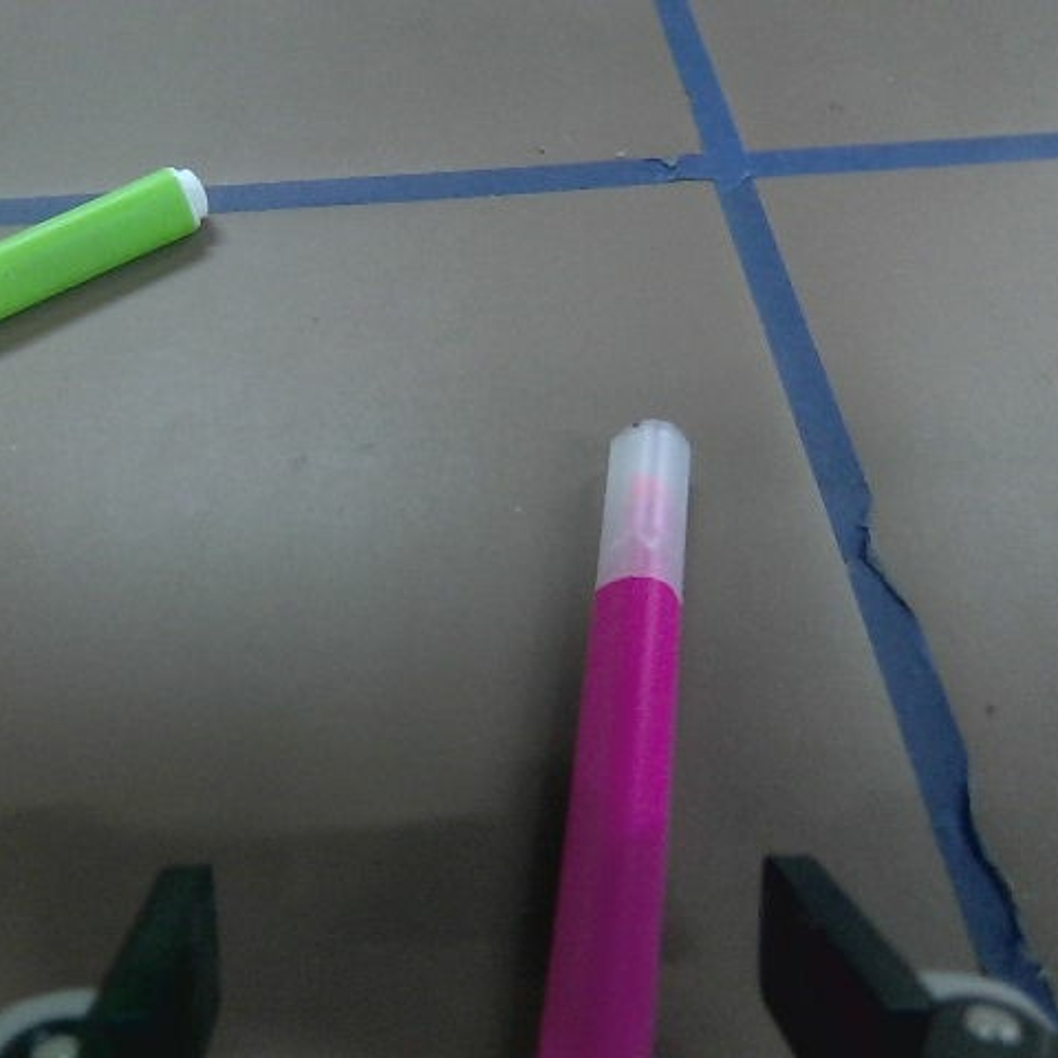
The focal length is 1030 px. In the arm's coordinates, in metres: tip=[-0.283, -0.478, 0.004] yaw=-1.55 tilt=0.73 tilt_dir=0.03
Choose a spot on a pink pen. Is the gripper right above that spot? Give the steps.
Pink pen: pixel (602, 990)
Going straight down, the gripper lands at: (482, 905)
Gap right in the image: about 0.016 m
Gap up in the image: about -0.014 m
Image right, in the arm's axes = (cos(yaw), sin(yaw)) = (cos(-1.55), sin(-1.55)) = (0.021, -1.000)
Image up, in the arm's axes = (-sin(yaw), cos(yaw)) = (1.000, 0.021)
Move = gap right * image right + gap up * image up = 0.016 * (0.021, -1.000) + (-0.014) * (1.000, 0.021) = (-0.014, -0.016) m
New position = tip + move = (-0.283, -0.478) + (-0.014, -0.016) = (-0.297, -0.494) m
Length of the move = sqrt((-0.014)^2 + (-0.016)^2) = 0.021 m
Lined up (within 0.02 m)? 0.021 >= 0.02, so no
